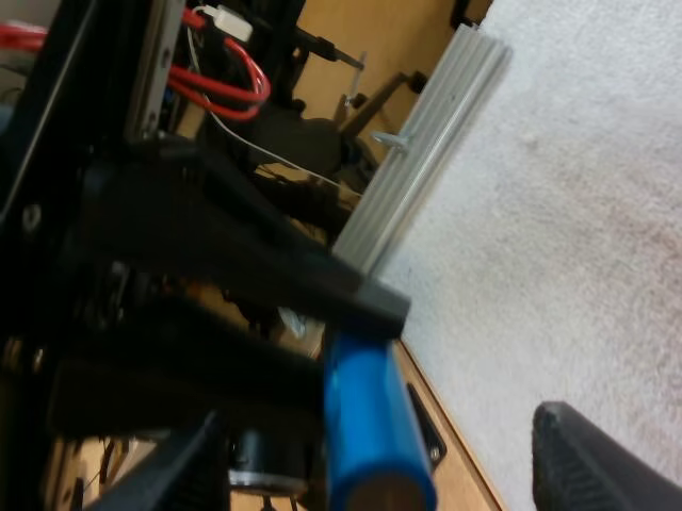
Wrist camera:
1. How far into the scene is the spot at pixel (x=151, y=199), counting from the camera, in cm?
Approximately 14.2cm.
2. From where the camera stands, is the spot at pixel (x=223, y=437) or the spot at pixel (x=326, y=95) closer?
The spot at pixel (x=223, y=437).
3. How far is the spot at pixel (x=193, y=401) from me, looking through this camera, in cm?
Approximately 16.1cm.
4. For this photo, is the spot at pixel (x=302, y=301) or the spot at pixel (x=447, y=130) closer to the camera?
The spot at pixel (x=302, y=301).
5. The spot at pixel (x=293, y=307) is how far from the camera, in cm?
Approximately 14.7cm.
